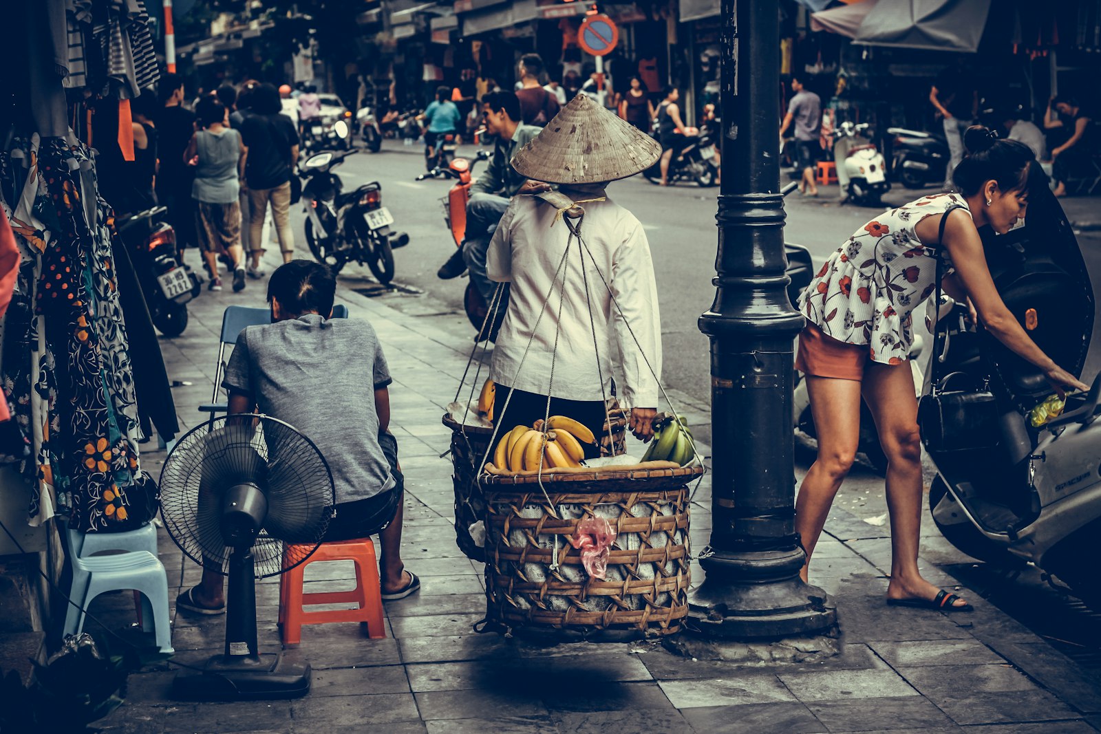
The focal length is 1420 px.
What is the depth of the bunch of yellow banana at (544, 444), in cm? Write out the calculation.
Edges: (494, 450), (596, 440)
Real size ≈ 31.2 cm
Size in the image = sqrt((596 - 494)^2 + (450 - 440)^2) = 102 px
Depth = focal length * real size / size in the image = 1420 * 31.2 / 102 = 434.4 cm
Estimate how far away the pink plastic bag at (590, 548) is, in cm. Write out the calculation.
Edges: (595, 516), (595, 578)
Real size ≈ 17.6 cm
Size in the image = 578 - 516 = 62 px
Depth = focal length * real size / size in the image = 1420 * 17.6 / 62 = 403.1 cm
